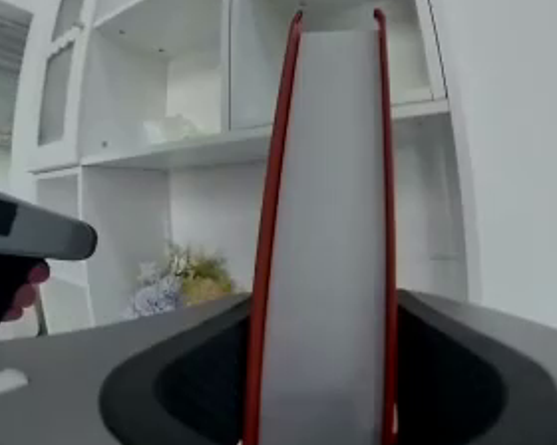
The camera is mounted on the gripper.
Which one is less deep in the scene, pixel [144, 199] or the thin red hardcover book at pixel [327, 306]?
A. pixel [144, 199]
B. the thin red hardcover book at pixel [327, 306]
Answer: B. the thin red hardcover book at pixel [327, 306]
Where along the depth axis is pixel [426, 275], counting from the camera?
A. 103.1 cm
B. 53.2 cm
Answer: B. 53.2 cm
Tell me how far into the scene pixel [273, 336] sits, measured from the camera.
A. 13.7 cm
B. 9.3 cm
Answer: B. 9.3 cm
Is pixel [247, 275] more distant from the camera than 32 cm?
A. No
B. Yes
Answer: B. Yes
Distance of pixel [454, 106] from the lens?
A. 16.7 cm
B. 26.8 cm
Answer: B. 26.8 cm
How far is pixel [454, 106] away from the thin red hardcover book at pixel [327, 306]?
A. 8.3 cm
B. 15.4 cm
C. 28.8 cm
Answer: C. 28.8 cm
